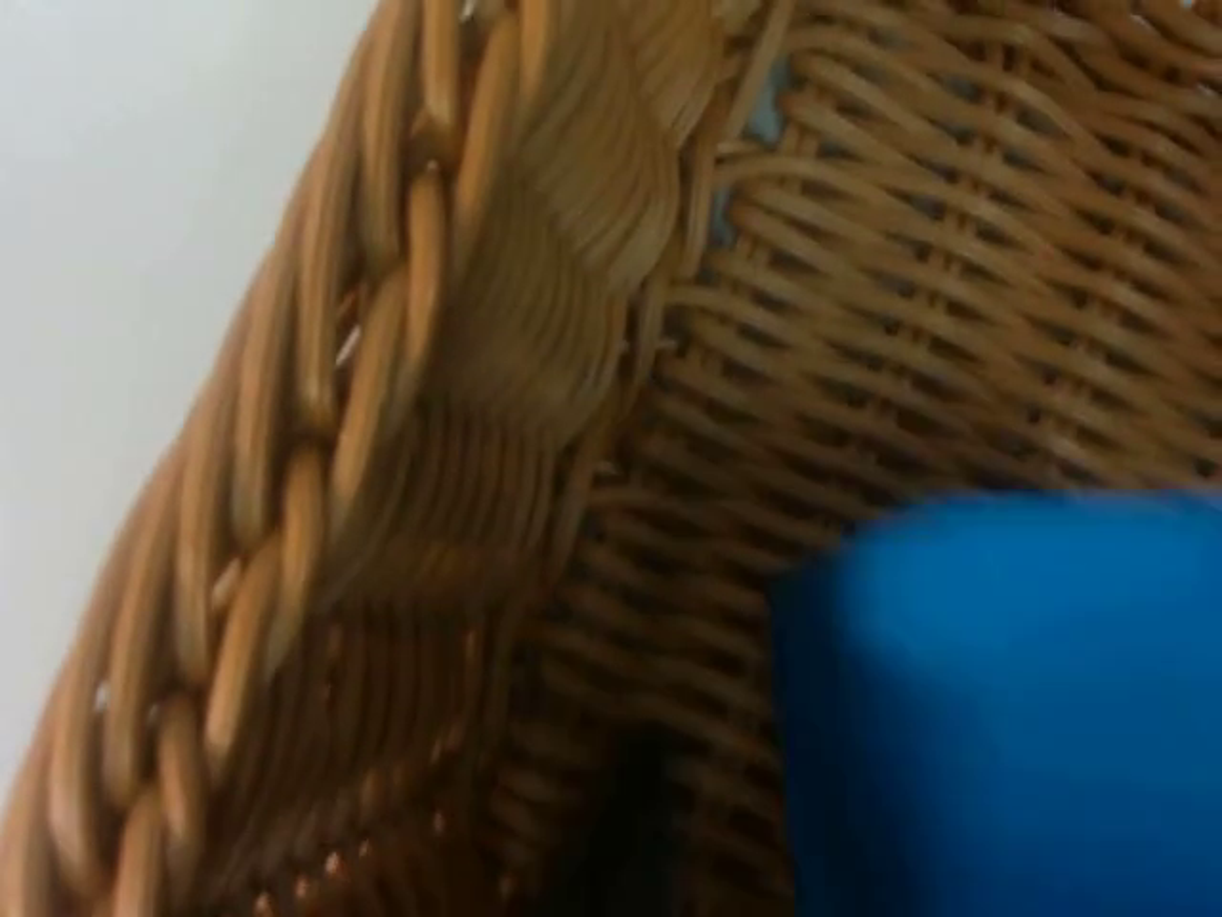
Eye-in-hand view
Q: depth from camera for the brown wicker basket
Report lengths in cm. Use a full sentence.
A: The depth of the brown wicker basket is 13.5 cm.
